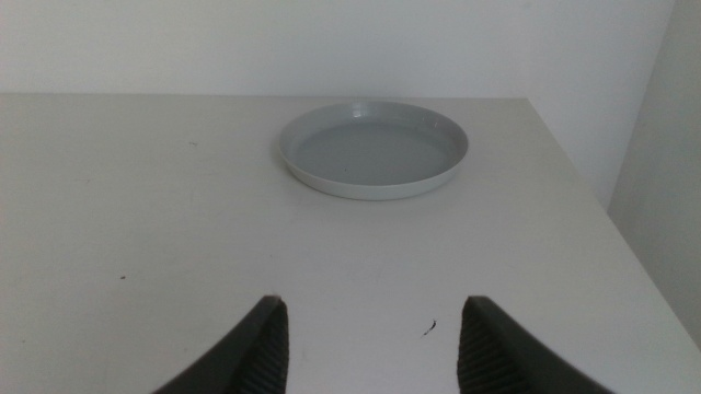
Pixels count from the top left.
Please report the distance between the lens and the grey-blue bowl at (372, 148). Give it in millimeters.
513

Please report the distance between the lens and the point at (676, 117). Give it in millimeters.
566

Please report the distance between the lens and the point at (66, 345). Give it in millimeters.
296

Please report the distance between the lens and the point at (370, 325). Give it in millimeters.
307

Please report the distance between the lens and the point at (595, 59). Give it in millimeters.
599

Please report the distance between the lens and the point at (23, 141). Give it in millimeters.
531

